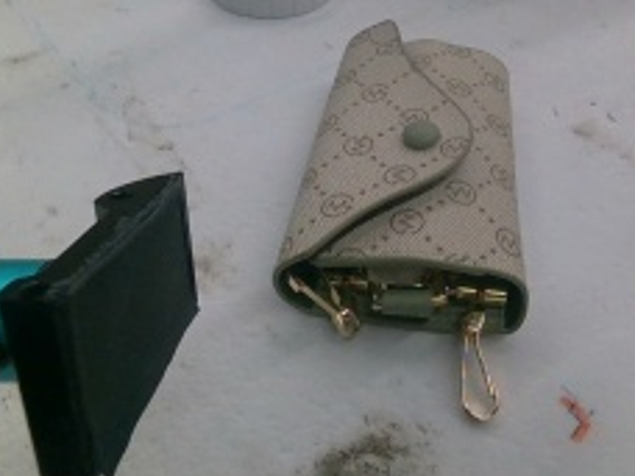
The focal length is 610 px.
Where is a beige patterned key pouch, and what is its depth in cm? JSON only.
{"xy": [402, 251], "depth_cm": 14.8}
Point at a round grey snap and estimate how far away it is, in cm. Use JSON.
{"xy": [421, 132], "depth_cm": 17.0}
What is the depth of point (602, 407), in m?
0.150
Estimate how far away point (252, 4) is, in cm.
26.6
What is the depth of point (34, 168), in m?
0.199
